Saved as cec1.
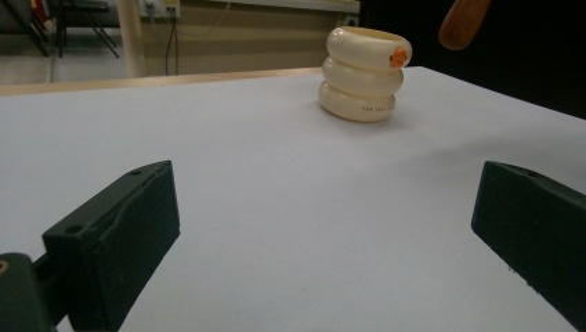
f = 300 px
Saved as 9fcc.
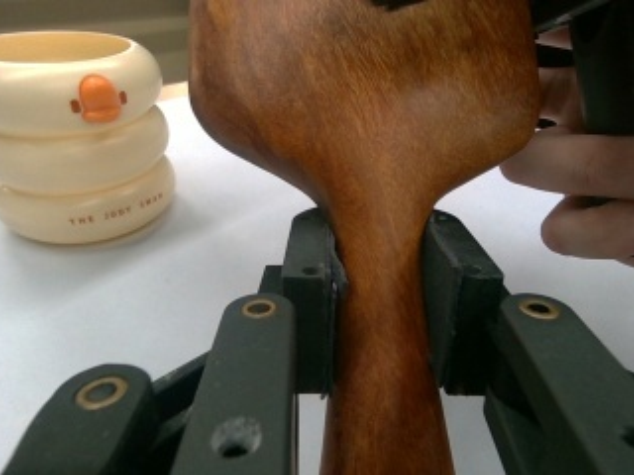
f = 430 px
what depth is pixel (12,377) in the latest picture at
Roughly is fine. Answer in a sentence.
Along the camera's viewing axis, pixel (12,377) in the latest picture is 7 inches out.
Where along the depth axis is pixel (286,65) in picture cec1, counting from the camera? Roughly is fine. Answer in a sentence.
Pixel (286,65) in picture cec1 sits 71 inches from the camera.
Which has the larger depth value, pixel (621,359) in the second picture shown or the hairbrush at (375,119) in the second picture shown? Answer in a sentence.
As for pixel (621,359) in the second picture shown and the hairbrush at (375,119) in the second picture shown, the farther away is pixel (621,359) in the second picture shown.
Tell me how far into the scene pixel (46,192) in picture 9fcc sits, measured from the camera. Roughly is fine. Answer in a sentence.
From where the picture was taken, pixel (46,192) in picture 9fcc is about 9 inches away.
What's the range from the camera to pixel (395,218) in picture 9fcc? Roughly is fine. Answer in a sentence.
Pixel (395,218) in picture 9fcc is at a depth of 4 inches.
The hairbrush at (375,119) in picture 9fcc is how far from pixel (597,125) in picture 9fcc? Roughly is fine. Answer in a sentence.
Going straight from pixel (597,125) in picture 9fcc to the hairbrush at (375,119) in picture 9fcc covers 4 inches.
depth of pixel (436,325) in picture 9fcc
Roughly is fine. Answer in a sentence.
Looking through the camera, pixel (436,325) in picture 9fcc is about 3 inches away.
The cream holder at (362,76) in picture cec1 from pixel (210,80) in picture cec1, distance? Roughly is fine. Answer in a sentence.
From the cream holder at (362,76) in picture cec1 to pixel (210,80) in picture cec1 it is 11 inches.
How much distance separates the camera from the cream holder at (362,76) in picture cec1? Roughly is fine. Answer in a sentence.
Seen from the camera, the cream holder at (362,76) in picture cec1 lies at a depth of 14 inches.
